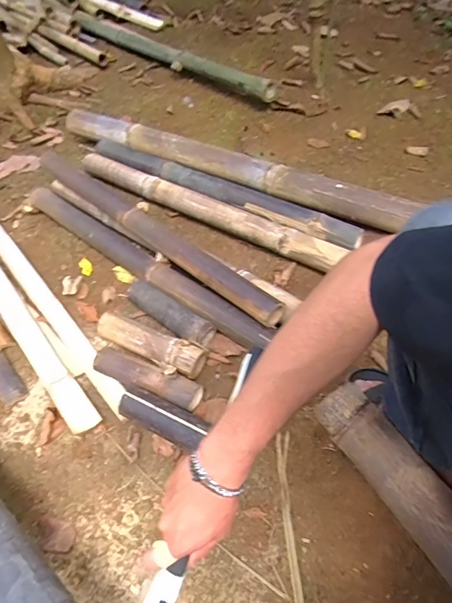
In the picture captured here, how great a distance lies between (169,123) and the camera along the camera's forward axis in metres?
1.491

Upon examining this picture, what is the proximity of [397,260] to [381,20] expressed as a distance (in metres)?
1.857

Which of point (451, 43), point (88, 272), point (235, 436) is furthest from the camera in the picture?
point (451, 43)

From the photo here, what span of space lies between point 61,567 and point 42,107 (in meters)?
1.599

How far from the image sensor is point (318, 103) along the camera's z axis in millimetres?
1422

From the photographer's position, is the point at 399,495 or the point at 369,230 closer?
the point at 399,495

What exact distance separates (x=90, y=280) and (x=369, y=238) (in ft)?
2.403

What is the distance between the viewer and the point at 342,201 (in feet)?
3.347

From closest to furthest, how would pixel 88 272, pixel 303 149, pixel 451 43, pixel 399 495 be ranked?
pixel 399 495
pixel 88 272
pixel 303 149
pixel 451 43

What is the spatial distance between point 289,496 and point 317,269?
20.28 inches

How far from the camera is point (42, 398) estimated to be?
0.838 m

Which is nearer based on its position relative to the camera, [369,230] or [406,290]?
[406,290]

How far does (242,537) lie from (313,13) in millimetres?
1523

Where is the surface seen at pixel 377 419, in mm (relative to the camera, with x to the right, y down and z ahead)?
(251, 195, 653)

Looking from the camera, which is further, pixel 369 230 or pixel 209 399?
pixel 369 230

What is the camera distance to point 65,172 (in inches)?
45.60

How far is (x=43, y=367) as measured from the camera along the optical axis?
0.861 m

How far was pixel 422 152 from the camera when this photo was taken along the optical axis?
3.940ft

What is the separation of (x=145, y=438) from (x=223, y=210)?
60.5cm

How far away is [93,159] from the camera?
49.34 inches

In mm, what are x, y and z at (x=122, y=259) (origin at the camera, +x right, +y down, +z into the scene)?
(-271, -108, 1031)

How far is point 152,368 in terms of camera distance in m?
0.818

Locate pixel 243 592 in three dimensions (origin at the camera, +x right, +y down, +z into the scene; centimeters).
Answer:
(2.7, 45.4, 61.7)
